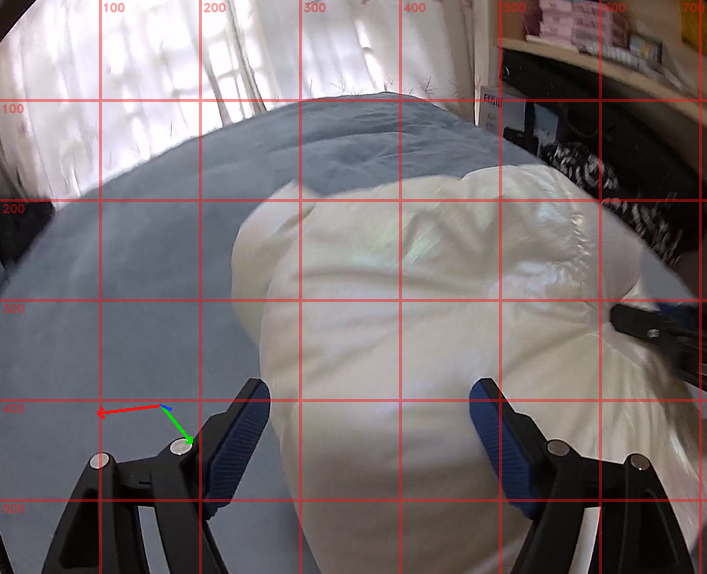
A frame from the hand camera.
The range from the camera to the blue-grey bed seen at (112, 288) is 0.37 m.
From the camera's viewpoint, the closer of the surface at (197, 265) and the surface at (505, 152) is the surface at (197, 265).
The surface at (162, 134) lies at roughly 0.88 m from the camera.
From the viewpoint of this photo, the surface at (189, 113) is 0.88 m away.
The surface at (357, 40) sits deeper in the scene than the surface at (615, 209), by 0.30 m.
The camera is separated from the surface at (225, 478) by 0.07 m.
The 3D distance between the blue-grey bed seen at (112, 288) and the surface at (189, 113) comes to 0.82 m.
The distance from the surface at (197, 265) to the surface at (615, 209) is 0.88 m.
